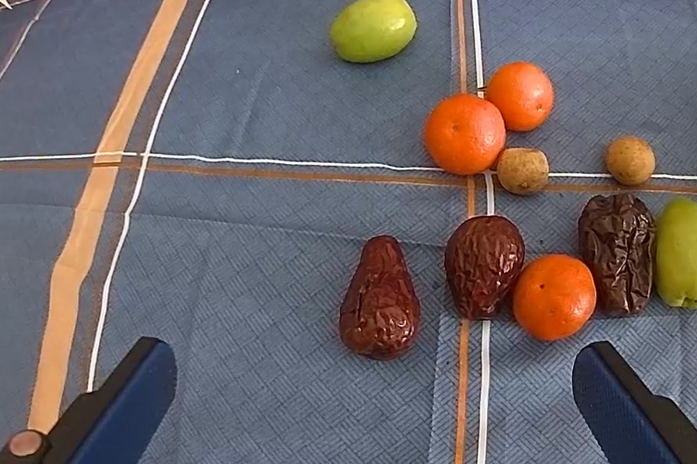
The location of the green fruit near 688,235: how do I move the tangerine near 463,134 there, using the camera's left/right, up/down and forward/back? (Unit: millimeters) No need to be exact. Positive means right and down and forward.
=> [+100, +47, -39]
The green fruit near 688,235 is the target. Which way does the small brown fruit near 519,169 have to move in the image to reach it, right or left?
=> right
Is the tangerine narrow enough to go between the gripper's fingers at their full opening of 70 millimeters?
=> yep
